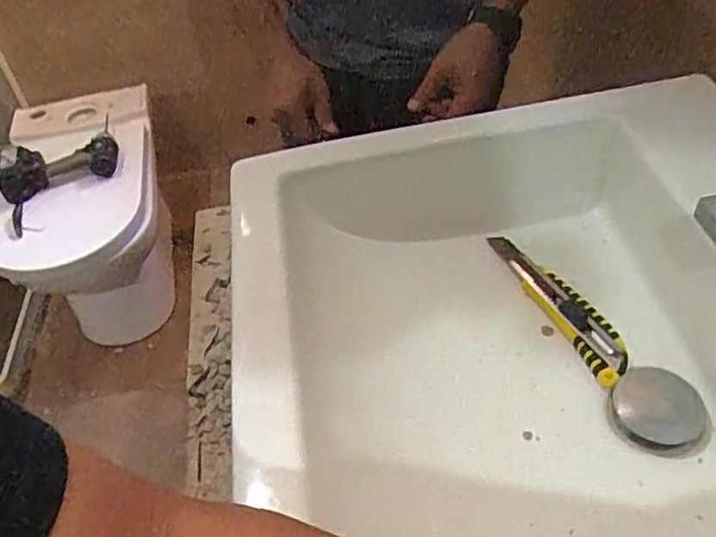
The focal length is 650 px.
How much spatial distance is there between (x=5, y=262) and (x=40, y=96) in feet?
2.99

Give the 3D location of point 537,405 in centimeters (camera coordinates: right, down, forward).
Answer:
(14.2, 10.8, 51.0)

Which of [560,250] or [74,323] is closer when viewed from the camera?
[560,250]

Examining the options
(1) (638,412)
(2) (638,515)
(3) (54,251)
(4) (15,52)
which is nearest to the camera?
(2) (638,515)

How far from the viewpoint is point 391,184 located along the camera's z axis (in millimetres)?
624

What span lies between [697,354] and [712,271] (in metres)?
0.07

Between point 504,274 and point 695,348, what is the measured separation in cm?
17.3

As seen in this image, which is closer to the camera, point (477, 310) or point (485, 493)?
point (485, 493)

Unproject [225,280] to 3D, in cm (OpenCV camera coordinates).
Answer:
(-14.8, 1.3, 72.3)

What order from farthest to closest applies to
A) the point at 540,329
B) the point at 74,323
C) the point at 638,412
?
the point at 74,323, the point at 540,329, the point at 638,412

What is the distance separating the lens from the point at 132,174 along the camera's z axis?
1.69 meters

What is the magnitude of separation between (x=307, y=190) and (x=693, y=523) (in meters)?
0.40

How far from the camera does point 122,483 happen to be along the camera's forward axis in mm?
288

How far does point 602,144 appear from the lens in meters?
0.61

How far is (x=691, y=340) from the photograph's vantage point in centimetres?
50.6

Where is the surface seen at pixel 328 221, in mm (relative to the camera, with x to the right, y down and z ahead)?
(-28, -44, 610)

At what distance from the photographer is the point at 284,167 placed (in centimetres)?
60.4

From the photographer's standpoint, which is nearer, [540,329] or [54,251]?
[540,329]

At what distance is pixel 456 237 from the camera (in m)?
0.64

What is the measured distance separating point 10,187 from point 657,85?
57.94 inches

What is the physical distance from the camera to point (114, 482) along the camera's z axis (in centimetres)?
28.8

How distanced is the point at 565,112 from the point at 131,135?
1545mm

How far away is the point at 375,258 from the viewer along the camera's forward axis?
0.61 meters
